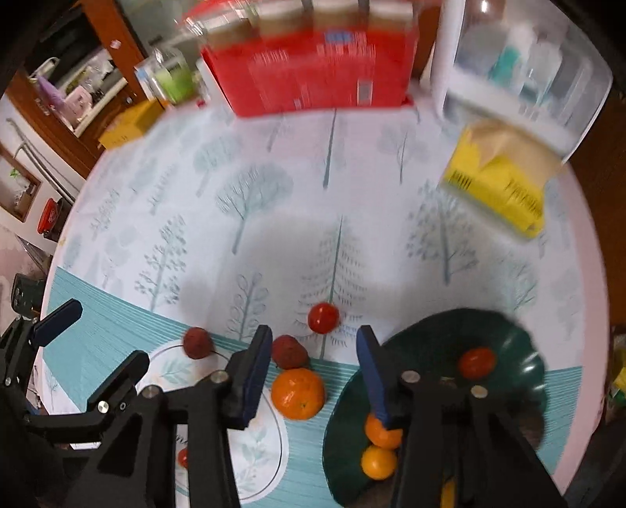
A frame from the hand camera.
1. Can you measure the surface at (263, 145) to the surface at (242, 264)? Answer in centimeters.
17.8
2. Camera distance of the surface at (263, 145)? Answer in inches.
11.8
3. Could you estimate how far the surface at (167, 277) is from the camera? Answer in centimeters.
25.0
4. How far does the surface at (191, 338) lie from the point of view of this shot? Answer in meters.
0.196
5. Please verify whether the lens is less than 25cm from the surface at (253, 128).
Nope.
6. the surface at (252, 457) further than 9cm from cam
Yep.
